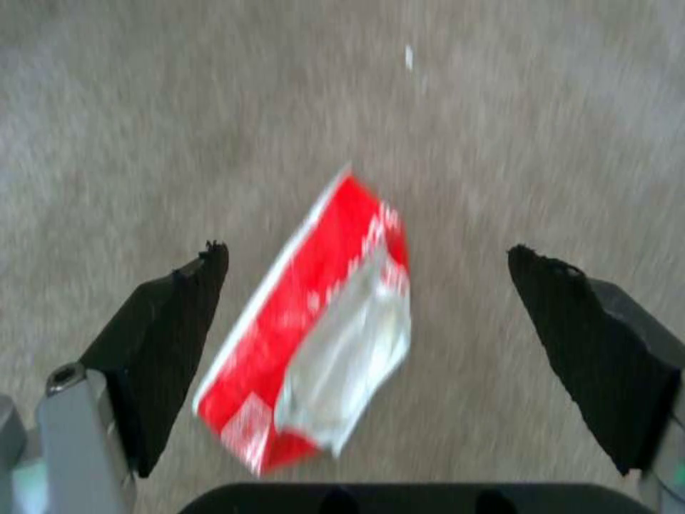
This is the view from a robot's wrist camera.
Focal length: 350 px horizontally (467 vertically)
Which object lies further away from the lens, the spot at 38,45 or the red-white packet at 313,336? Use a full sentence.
Of the spot at 38,45 and the red-white packet at 313,336, the more distant from the viewpoint is the spot at 38,45.

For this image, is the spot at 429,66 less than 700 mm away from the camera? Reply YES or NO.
YES

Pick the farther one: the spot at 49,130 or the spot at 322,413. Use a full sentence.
Of the pair the spot at 49,130 and the spot at 322,413, the one farther out is the spot at 49,130.

